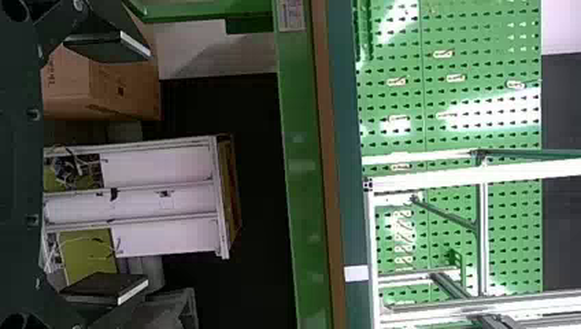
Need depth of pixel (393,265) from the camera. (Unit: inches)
49.7

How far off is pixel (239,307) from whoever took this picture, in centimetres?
131.7

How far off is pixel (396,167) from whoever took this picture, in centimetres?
123.5

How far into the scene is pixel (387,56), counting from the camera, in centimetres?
119.7

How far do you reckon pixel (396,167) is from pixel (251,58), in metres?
0.778

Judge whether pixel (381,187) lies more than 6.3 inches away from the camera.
Yes

